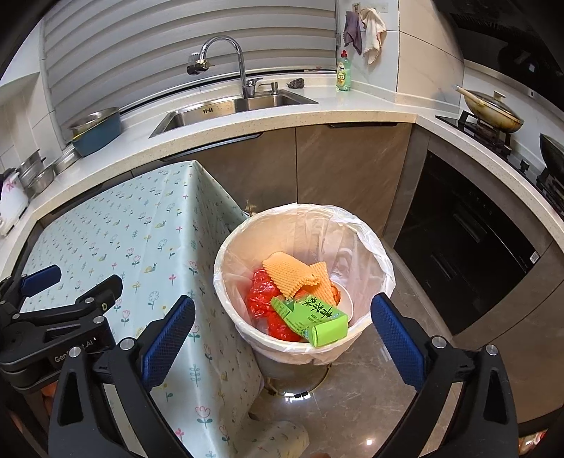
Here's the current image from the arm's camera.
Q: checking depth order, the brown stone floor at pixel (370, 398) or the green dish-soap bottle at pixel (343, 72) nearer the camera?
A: brown stone floor
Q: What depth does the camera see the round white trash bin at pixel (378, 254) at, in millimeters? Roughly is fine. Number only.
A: 299
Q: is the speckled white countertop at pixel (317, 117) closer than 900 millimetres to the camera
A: yes
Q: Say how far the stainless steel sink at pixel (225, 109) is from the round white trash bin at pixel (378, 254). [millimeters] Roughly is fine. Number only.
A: 948
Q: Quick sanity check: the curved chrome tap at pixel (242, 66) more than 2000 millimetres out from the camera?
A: no
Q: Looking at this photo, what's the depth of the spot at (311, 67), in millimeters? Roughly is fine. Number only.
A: 945
